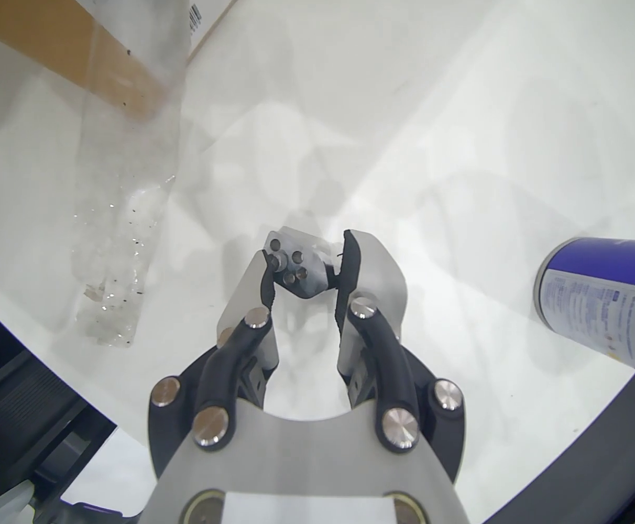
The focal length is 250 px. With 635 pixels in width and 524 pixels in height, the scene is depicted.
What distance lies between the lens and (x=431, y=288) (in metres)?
0.155

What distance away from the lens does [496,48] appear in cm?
13.5

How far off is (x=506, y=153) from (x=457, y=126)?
0.035 meters

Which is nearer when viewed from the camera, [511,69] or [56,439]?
[511,69]

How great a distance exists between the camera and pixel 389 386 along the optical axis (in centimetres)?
6.7

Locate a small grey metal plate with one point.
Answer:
(298, 273)

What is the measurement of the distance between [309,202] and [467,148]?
0.327 feet

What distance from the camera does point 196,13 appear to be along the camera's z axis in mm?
114

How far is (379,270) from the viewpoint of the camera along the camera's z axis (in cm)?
10.0

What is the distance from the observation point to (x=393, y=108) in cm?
14.0

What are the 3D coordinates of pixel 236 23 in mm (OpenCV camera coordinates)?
(-47, -138, 132)

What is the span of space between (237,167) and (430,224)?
0.395 ft

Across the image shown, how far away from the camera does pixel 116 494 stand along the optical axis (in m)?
0.429

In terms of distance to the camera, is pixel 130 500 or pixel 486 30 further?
pixel 130 500

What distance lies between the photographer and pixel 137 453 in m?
0.425

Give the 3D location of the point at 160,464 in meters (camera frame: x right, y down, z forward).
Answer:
(-0.039, 0.050, 0.059)

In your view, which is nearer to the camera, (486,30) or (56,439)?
(486,30)

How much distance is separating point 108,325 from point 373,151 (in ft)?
0.658
